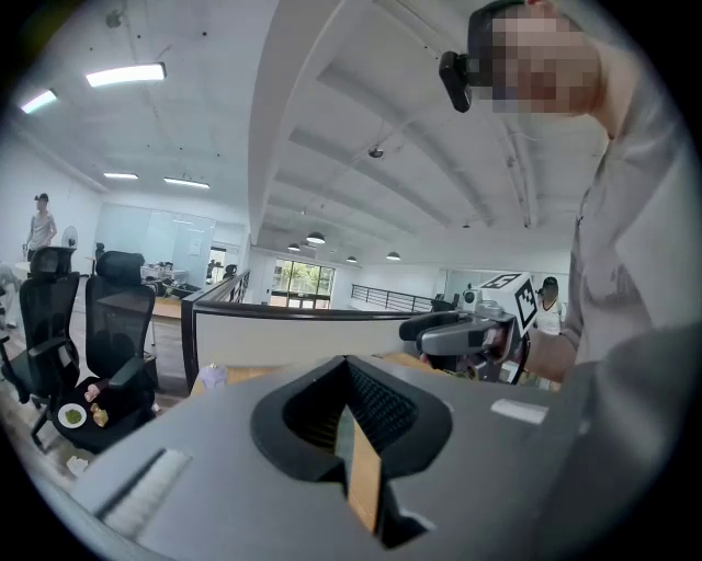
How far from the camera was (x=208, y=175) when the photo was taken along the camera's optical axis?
3513 millimetres

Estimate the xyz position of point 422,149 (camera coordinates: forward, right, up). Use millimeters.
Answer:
(2202, 1267, 2139)

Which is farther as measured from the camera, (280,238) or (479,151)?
(280,238)

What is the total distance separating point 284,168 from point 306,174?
57.5cm

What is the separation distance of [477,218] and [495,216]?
1.852 feet

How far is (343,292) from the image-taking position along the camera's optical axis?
21.965 feet

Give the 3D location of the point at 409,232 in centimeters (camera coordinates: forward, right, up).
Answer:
(631.5, 254.2, 181.7)

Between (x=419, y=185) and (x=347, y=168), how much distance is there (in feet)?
6.112

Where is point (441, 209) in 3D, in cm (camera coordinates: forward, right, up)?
(456.4, 297.3, 213.5)

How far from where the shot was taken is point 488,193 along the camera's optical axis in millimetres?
3042

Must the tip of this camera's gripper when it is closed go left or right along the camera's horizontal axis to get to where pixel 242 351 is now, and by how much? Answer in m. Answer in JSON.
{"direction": "left", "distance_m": 0.468}

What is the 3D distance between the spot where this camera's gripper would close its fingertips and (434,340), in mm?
97

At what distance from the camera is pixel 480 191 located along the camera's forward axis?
3068 millimetres

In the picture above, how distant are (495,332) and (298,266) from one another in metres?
6.321

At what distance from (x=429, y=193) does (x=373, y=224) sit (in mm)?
2559

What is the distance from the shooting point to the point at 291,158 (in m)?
3.146

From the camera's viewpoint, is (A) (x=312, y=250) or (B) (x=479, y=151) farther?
(A) (x=312, y=250)

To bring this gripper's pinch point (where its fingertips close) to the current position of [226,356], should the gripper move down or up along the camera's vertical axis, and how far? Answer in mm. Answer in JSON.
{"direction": "down", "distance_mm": 294}

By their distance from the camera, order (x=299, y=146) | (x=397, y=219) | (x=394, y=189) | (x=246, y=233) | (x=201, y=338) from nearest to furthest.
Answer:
(x=201, y=338), (x=299, y=146), (x=394, y=189), (x=246, y=233), (x=397, y=219)

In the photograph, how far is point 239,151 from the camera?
276.2 centimetres

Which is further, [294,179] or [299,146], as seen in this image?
[294,179]

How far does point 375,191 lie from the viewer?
4.235 m

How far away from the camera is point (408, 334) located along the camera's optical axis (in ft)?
0.630

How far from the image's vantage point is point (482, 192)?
309.2cm

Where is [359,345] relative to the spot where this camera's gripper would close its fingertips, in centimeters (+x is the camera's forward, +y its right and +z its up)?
(84.4, 6.8, -35.9)

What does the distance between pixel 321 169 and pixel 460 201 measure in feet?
12.293

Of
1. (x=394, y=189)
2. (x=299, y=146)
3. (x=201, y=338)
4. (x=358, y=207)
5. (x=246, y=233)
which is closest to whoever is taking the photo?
(x=201, y=338)
